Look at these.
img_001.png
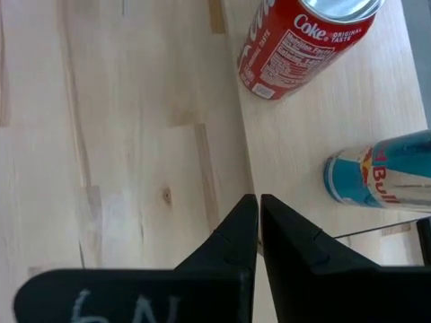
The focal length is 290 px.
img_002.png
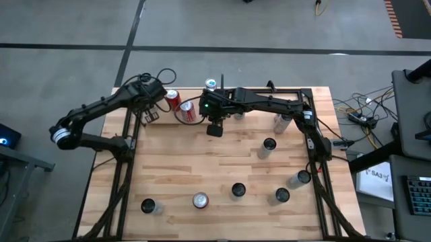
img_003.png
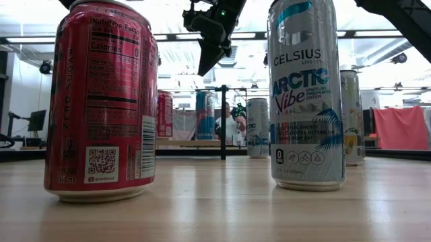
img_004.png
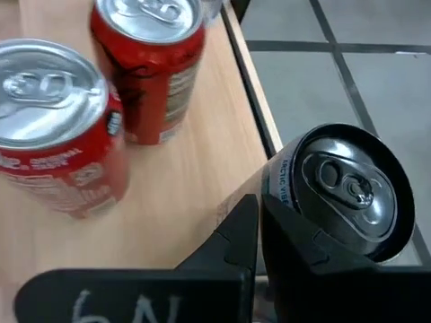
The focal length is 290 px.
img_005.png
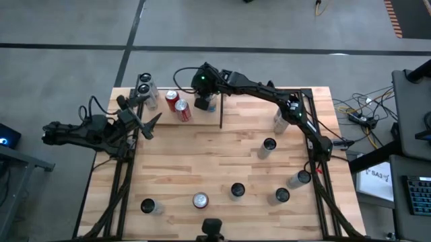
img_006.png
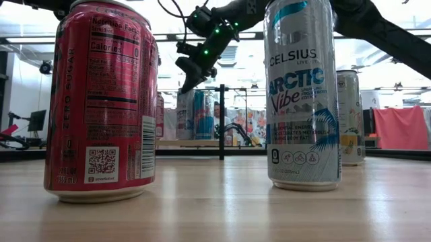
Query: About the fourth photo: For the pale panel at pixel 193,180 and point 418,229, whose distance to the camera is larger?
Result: Point 418,229
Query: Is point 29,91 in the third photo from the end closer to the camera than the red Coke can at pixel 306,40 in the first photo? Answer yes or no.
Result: Yes
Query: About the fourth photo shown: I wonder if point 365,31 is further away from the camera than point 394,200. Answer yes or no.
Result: Yes
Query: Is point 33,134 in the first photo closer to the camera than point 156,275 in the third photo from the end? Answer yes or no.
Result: No
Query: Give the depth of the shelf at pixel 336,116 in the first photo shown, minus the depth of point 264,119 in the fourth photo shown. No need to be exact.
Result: -5 cm
